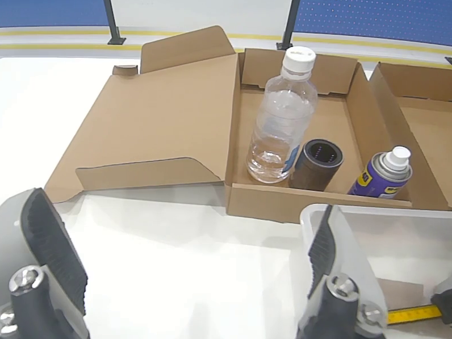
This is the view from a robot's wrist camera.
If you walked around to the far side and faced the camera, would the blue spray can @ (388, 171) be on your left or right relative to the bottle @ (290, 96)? left
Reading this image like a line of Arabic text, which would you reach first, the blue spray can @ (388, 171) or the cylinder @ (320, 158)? the blue spray can
